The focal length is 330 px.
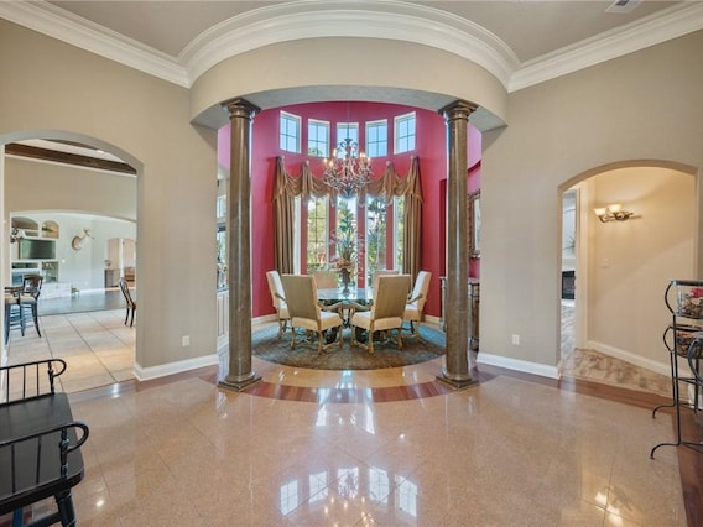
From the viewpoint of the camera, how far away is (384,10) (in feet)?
9.92

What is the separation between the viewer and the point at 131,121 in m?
3.52

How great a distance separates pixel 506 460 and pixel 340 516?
1.19 metres

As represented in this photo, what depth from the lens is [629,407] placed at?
3.02 metres

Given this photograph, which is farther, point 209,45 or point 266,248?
point 266,248

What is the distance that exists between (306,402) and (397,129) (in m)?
6.48

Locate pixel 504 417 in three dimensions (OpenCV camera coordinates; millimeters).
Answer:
(1289, 1304, 2842)

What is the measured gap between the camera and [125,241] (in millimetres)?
15497

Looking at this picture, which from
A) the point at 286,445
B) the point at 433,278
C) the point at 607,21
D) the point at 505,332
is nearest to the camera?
the point at 286,445

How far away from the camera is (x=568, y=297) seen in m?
10.4

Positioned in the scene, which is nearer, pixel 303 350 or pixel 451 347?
pixel 451 347

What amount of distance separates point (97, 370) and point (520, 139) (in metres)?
5.75

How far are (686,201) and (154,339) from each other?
6.21 metres

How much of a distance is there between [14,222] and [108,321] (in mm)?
7610

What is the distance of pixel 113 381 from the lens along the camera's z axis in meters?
3.60

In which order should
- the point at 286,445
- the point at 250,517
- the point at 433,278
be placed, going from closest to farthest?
the point at 250,517
the point at 286,445
the point at 433,278

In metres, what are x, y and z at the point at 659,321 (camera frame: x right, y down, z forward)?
(3.72, 0.70, 4.09)

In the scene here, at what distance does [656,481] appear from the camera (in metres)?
2.04

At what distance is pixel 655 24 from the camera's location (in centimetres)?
314

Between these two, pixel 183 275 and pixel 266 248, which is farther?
pixel 266 248

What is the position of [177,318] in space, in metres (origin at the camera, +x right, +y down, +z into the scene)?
(-2.02, 0.64, 3.84)

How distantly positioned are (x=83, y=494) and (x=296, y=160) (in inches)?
263

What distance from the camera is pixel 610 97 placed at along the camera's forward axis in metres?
3.44
